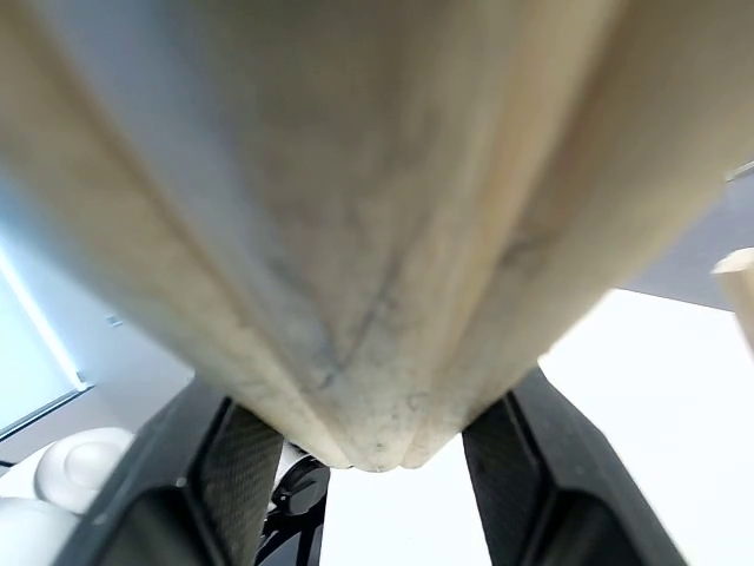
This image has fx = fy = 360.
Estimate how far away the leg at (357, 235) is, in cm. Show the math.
Real span ≈ 7.3 cm
Endpoints: (63, 235), (674, 235)
Span in the image = 674 - 63 = 611 px
Depth = focal length × real span / span in the image = 360 × 7.3 / 611 = 4.3 cm
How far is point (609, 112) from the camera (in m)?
0.035
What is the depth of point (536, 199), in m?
0.041
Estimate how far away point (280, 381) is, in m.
0.062
